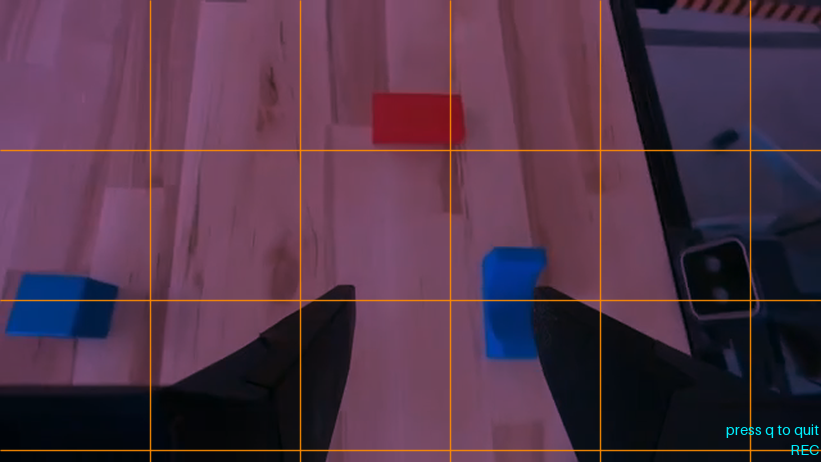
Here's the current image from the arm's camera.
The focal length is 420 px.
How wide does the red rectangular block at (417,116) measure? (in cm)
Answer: Roughly 3.4 cm.
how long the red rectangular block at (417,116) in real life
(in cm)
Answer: Roughly 6.0 cm.
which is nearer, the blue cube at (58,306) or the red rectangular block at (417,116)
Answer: The blue cube.
